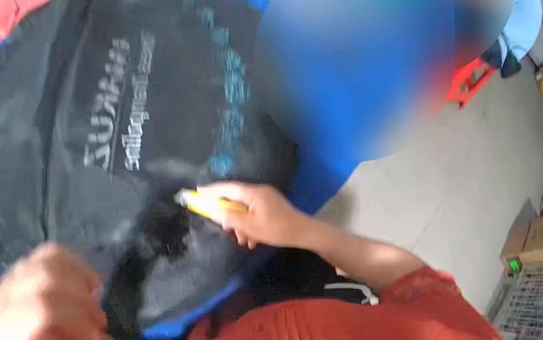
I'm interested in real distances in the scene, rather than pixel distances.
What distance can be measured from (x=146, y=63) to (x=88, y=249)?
1.197 feet

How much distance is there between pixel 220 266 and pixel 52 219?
30.4cm

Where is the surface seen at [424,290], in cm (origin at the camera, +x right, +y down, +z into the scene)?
(20.9, 16.5, 29.5)

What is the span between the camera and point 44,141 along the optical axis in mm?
383

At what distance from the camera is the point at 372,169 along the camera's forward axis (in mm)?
1281

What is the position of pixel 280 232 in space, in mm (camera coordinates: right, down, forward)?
(14, 84, 360)

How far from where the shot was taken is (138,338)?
1.068ft

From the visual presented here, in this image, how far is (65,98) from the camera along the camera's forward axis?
41.2cm

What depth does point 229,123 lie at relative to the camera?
0.456 meters

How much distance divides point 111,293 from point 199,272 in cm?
14.8

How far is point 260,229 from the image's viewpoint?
0.361 m

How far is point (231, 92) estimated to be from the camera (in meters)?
0.476

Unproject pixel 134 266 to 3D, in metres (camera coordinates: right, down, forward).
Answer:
(-0.202, 0.150, 0.349)

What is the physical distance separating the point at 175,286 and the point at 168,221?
0.330 ft

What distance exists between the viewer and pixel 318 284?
1.382ft

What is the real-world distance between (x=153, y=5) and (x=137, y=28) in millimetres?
80

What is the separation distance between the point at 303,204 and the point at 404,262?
20.1 cm

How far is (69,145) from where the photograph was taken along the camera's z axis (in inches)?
15.11
